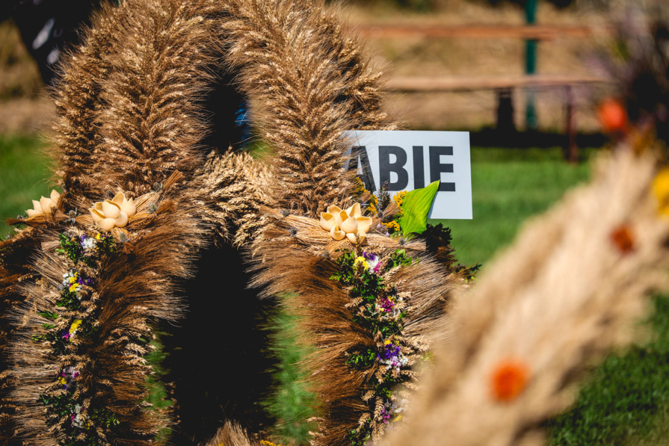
Estimate the distance between the camera and the floral garland at <74, 341>.
Answer:
about 4.9 feet
Guess how far point <49, 288> is from the lens.
Answer:
about 5.0 feet
Between point <49, 288> and the floral garland at <74, 341>, how far is it?
Answer:
about 0.4 feet
